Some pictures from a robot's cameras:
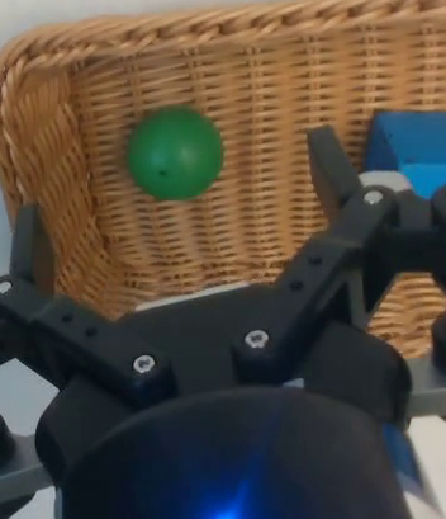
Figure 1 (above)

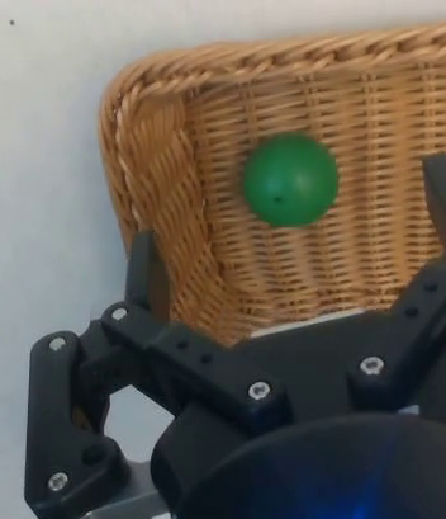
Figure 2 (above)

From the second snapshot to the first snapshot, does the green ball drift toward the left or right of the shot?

left

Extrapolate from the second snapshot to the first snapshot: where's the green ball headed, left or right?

left

